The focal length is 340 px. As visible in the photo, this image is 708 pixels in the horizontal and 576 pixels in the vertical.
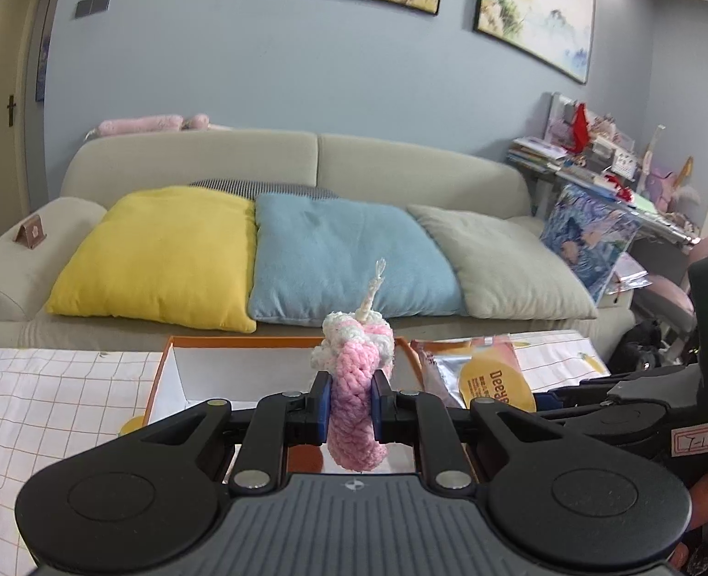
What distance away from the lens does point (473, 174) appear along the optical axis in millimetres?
1334

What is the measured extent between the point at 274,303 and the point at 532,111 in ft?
5.376

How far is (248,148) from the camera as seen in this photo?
1097 millimetres

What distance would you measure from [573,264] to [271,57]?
1.290 m

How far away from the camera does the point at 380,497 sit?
0.178 ft

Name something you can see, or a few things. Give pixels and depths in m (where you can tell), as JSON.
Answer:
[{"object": "orange box", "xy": [279, 345], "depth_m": 0.403}, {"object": "checked tablecloth", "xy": [54, 395]}]

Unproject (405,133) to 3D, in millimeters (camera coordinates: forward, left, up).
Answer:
(1356, -219, 661)

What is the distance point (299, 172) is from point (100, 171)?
0.752 m

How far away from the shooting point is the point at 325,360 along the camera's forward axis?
15.0 cm

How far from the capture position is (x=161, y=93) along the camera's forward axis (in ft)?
3.375

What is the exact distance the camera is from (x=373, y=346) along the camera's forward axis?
0.147 meters

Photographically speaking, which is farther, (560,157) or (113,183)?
(560,157)

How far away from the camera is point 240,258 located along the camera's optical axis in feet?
2.006

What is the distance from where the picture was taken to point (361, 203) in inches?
33.30

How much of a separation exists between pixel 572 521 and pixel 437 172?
4.506 ft

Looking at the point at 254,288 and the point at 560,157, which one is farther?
the point at 560,157

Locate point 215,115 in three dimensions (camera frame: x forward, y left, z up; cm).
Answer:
(114.0, 53.4, 67.1)

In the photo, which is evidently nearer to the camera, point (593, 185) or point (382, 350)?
point (382, 350)
